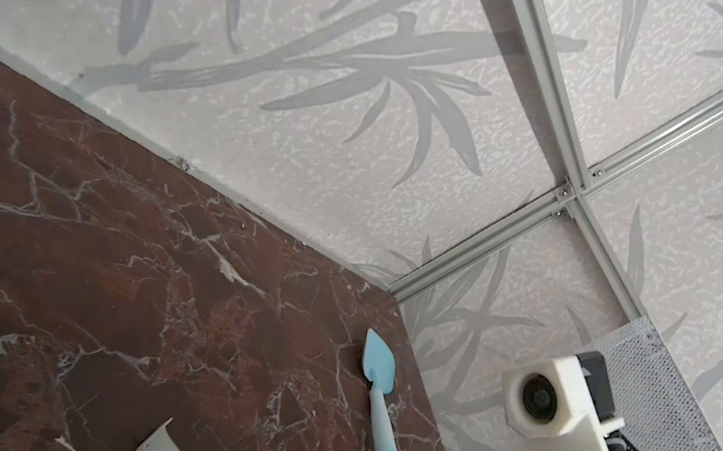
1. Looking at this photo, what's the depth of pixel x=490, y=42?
Roughly 24.2 inches
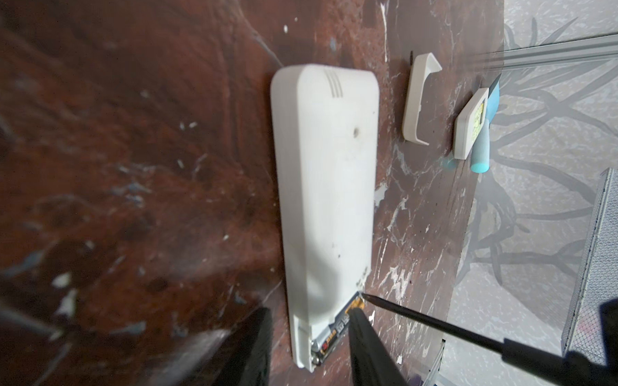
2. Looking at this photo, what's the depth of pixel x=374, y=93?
Roughly 3.7 inches
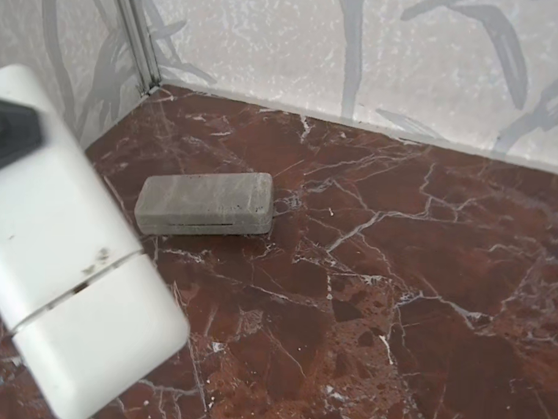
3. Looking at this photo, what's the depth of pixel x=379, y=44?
Roughly 22.7 inches
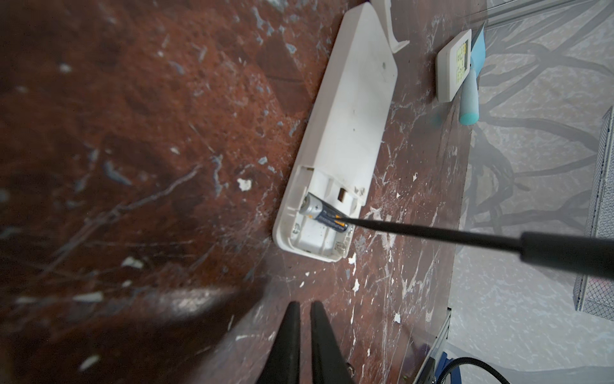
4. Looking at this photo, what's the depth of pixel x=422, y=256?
Roughly 12.3 inches
